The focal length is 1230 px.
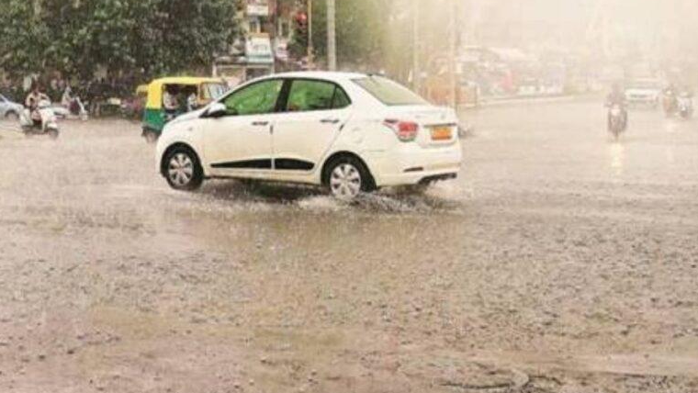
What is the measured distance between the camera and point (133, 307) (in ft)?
26.6

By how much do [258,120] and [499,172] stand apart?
575cm

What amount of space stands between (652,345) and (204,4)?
4742cm

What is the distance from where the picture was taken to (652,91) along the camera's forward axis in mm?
55215

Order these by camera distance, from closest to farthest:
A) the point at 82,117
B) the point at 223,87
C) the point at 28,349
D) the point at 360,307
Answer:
the point at 28,349
the point at 360,307
the point at 223,87
the point at 82,117

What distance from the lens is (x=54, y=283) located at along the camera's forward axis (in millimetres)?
9044

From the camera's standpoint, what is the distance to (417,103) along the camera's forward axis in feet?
50.3

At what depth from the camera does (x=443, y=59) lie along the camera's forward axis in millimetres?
68444

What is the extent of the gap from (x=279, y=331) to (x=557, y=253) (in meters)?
3.94

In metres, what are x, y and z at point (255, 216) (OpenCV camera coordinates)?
(-1.02, 0.22, 13.53)

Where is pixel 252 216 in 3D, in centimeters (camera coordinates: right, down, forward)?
(-106, 22, 1353)

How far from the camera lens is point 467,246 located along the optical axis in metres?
11.1

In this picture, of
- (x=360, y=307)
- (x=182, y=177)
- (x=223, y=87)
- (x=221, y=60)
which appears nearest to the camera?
(x=360, y=307)

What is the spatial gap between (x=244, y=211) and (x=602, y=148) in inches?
559

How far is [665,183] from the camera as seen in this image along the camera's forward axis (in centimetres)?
1781

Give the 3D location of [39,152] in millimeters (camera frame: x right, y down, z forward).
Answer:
(-6411, -902, 25551)

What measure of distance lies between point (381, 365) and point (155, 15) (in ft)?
152

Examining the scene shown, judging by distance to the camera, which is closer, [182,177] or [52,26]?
[182,177]

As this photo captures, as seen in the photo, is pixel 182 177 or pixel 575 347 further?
pixel 182 177

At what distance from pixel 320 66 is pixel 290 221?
58.5 m

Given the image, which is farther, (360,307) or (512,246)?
(512,246)

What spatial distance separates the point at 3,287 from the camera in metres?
8.83

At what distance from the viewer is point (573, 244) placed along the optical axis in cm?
1123
